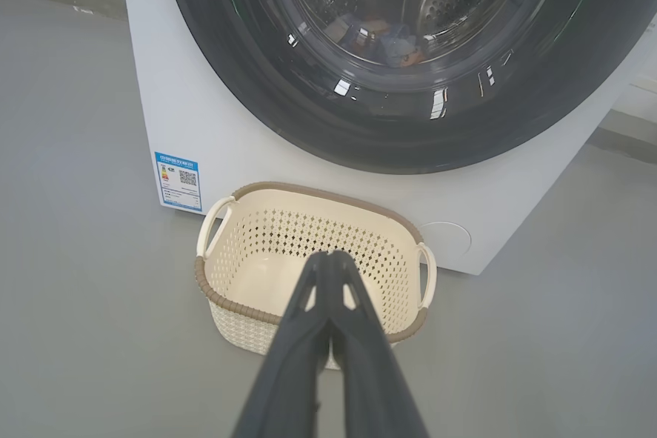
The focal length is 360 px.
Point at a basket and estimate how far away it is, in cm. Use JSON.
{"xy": [286, 221], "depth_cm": 55.7}
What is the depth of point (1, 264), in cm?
48.3
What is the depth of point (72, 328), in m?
0.446
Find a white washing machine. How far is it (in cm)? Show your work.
Position in the image: (395, 72)
Endpoints: (143, 105), (611, 105)
Span in pixels = 611 − 143 = 468 px
Real span ≈ 57.4 cm
Distance from the camera = focal length × real span / span in pixels = 360 × 57.4 / 468 = 44.2 cm
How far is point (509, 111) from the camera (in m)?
0.395
